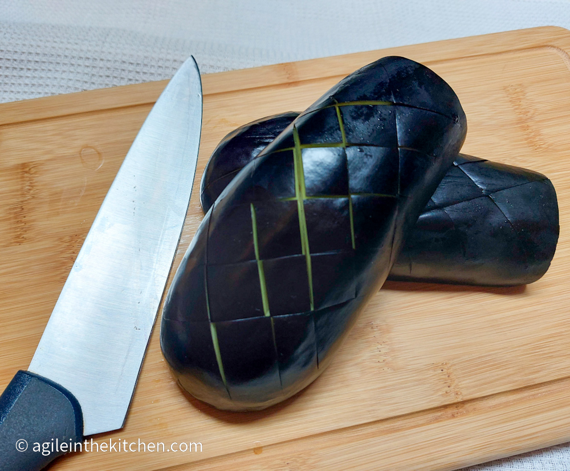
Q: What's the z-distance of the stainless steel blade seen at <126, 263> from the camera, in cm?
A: Around 35.6 centimetres
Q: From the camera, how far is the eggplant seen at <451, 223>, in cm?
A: Around 34.7 centimetres
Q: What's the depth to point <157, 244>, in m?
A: Around 0.363 metres
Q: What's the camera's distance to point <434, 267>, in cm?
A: Around 35.5 centimetres
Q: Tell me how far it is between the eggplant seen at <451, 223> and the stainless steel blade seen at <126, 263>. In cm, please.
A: Around 16.0 centimetres
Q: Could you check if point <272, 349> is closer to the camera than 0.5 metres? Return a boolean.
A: True
